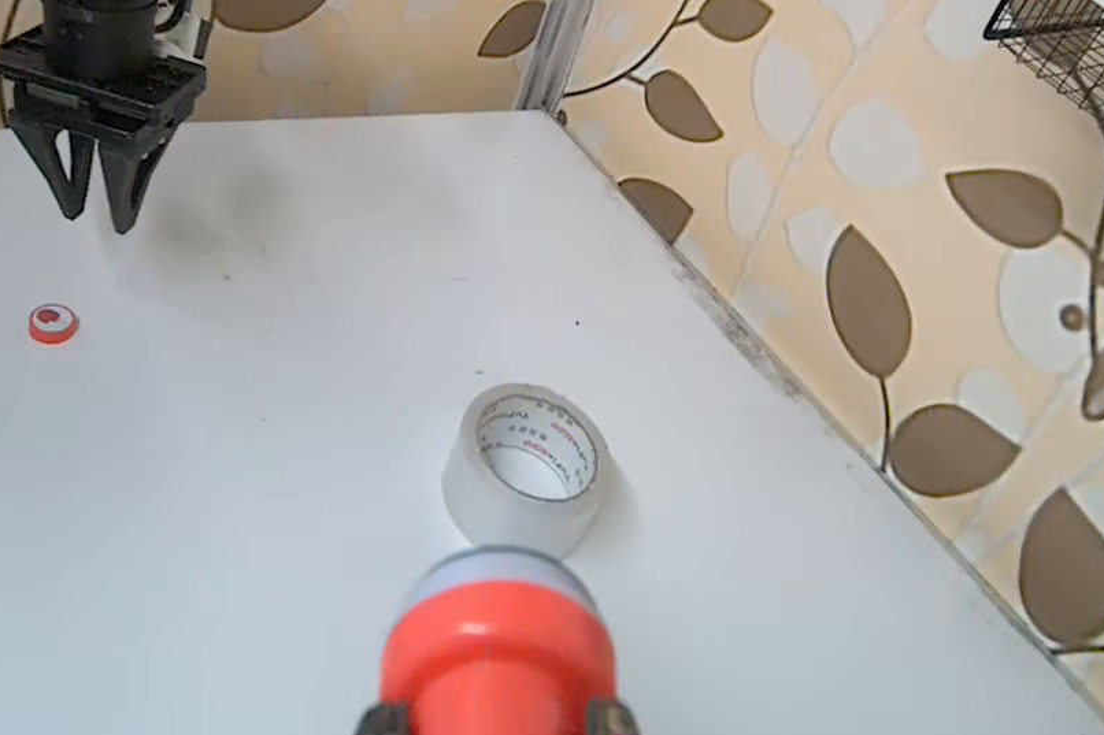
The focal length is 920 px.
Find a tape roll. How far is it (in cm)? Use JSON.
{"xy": [523, 464], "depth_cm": 60.3}
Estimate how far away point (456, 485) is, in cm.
56.5
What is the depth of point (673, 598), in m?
0.572
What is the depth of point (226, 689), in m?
0.450
